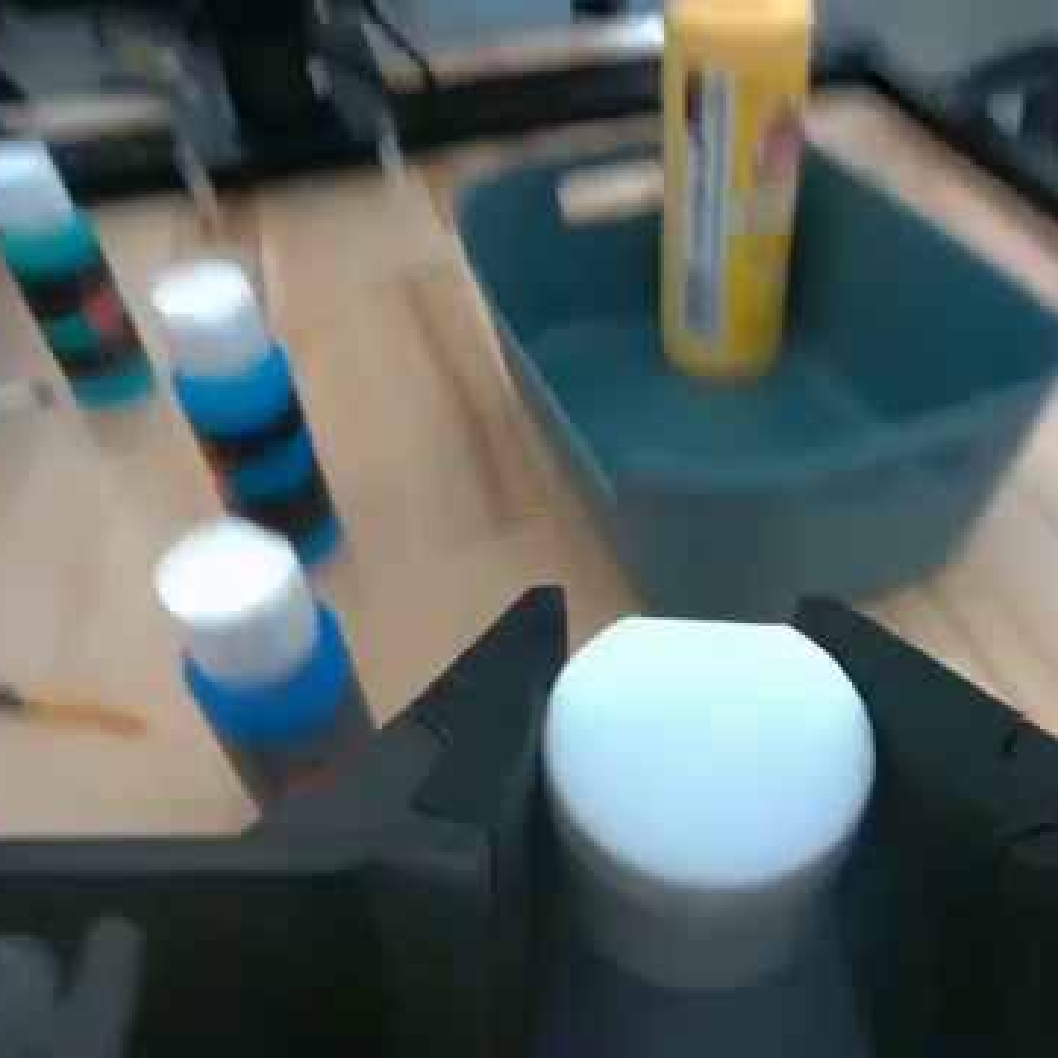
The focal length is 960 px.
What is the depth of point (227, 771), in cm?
26.9
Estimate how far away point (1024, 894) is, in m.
0.06
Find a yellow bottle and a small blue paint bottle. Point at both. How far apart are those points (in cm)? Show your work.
Yellow bottle: at (750, 157), depth ~ 32.1 cm
Small blue paint bottle: at (45, 233), depth ~ 34.6 cm
Offset across the image ~ 25.5 cm
Depth offset = 34.6 - 32.1 = 2.5 cm
Total distance = sqrt(offset across the image**2 + depth offset**2) = sqrt(25.5**2 + 2.5**2) = 25.6 cm
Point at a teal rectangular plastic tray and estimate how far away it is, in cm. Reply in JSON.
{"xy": [783, 486], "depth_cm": 23.4}
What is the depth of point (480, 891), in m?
0.06
